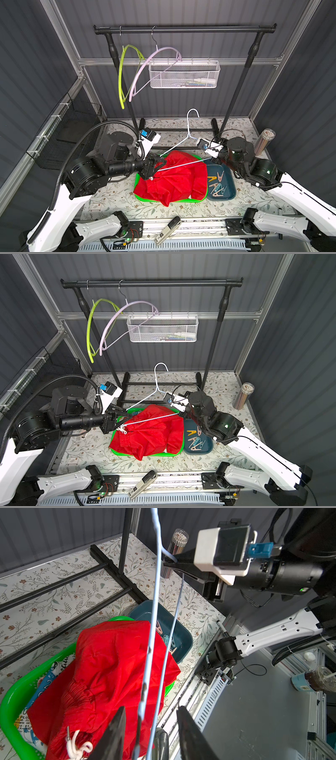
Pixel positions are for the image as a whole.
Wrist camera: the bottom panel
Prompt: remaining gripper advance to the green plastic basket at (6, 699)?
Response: 14.5 cm

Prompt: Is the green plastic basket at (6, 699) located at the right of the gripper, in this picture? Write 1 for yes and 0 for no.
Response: 0

